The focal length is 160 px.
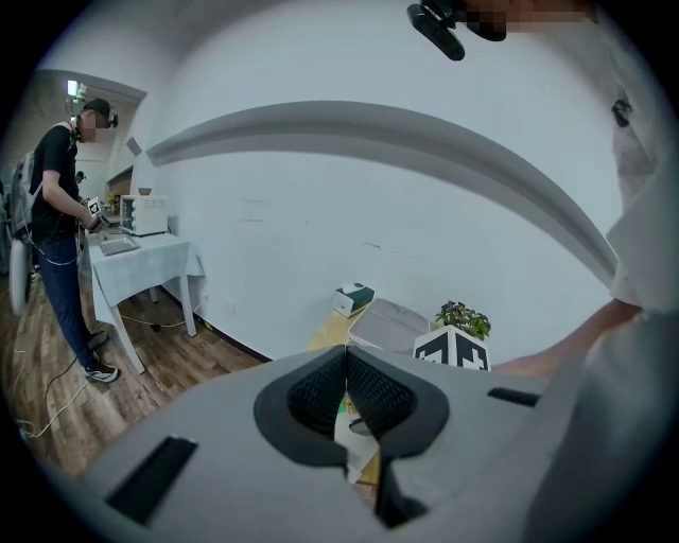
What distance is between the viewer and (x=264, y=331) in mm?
909

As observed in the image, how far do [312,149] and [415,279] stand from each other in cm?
72.5

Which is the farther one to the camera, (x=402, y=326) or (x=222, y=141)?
(x=222, y=141)

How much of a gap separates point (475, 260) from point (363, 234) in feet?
1.638

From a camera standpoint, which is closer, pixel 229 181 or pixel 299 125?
pixel 299 125

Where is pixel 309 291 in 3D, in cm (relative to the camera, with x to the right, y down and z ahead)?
(-15.4, 10.7, 76.5)

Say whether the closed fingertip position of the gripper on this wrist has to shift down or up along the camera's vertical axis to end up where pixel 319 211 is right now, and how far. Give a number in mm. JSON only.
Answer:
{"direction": "up", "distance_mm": 302}

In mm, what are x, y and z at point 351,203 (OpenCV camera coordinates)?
(44, -272, 628)

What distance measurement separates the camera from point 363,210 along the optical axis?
2.051 ft

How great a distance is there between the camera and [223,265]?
2.844 ft

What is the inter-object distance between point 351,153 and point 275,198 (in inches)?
15.82

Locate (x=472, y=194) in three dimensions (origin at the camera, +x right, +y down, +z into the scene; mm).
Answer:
(534, -303, 507)

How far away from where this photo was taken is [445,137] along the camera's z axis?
16.96 inches

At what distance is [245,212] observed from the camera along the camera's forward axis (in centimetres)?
74.7

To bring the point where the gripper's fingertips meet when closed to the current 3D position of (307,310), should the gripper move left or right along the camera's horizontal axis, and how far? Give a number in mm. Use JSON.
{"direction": "left", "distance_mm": 181}

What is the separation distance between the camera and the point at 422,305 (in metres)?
0.661

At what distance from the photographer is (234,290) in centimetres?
88.7

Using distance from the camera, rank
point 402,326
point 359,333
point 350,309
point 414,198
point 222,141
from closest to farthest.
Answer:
point 359,333 → point 402,326 → point 350,309 → point 414,198 → point 222,141

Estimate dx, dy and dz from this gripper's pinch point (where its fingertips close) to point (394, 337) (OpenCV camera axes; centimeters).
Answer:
(11.9, 11.1, 24.5)

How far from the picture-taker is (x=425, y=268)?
62.3 centimetres

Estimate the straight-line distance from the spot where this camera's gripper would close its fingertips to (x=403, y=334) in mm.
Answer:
324

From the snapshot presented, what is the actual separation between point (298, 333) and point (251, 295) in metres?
0.353

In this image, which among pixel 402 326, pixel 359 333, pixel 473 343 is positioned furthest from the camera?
pixel 402 326

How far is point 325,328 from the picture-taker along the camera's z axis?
1.483 feet

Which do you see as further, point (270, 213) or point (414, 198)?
point (270, 213)

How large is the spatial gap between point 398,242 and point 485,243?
387mm

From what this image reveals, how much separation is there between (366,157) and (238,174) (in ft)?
2.222
